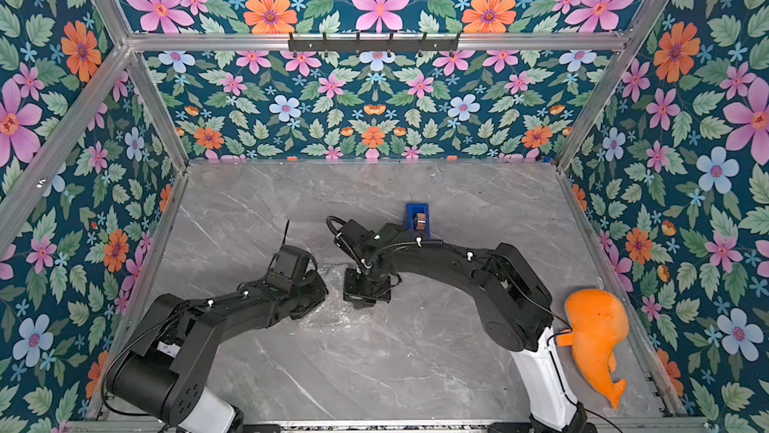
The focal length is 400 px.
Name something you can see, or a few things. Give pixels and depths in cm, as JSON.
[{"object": "black hook rail", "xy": [358, 44], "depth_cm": 93.6}, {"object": "blue tape dispenser", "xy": [420, 215], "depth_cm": 100.8}]
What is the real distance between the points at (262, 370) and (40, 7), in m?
0.817
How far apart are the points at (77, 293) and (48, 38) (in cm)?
49.9
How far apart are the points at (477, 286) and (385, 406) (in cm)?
41.7
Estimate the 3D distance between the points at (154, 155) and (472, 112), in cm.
91.7
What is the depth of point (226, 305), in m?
0.560
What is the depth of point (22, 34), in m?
0.684
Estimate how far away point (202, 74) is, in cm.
103.5
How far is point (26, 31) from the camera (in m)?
0.692
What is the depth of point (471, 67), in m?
1.027
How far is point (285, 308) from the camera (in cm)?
71.2
